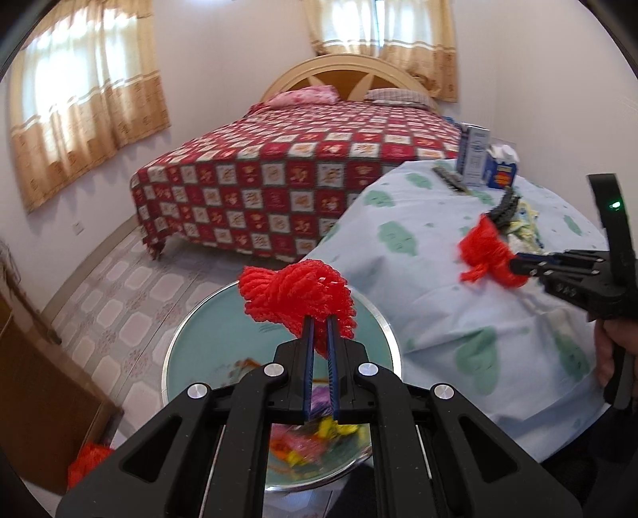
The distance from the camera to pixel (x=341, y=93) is 214.0 centimetres.
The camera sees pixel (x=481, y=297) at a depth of 21.1 centimetres.
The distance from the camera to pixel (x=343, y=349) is 9.2 centimetres.
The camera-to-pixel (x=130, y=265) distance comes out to 131.4 centimetres.
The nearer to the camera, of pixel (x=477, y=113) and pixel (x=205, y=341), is pixel (x=205, y=341).
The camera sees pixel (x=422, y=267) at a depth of 25.3 centimetres.
